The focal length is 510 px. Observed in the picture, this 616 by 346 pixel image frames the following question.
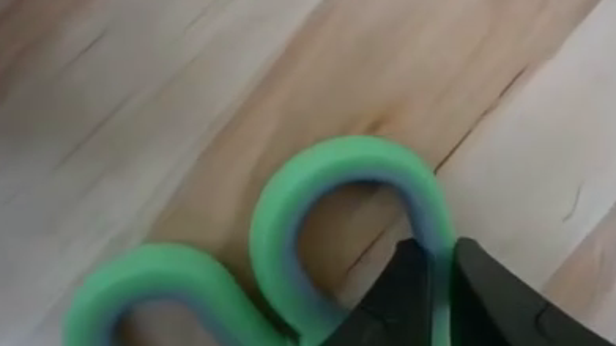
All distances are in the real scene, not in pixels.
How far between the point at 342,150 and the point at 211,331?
0.04 metres

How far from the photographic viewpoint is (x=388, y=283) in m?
0.08

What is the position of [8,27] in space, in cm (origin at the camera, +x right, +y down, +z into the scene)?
(-4.2, -2.1, 8.0)

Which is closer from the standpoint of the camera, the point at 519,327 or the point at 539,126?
the point at 519,327

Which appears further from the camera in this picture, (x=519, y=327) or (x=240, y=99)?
(x=240, y=99)

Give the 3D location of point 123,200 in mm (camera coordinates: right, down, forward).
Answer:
(-30, 5, 92)

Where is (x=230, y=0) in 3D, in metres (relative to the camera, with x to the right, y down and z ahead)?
(-0.012, -0.027, 0.084)

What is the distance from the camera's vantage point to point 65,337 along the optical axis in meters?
0.09

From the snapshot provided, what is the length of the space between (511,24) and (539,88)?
0.02 metres

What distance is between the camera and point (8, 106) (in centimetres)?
8.3

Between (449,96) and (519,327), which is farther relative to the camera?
(449,96)

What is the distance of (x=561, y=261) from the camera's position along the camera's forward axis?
0.387 ft

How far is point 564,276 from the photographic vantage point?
0.393ft

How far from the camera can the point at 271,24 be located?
86mm

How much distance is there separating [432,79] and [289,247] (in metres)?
0.04

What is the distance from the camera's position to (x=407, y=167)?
0.10 metres

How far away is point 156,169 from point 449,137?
0.179 feet

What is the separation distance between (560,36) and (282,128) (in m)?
0.06

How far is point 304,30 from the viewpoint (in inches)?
3.44

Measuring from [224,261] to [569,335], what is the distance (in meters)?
0.06

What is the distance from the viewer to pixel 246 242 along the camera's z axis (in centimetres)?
9.9
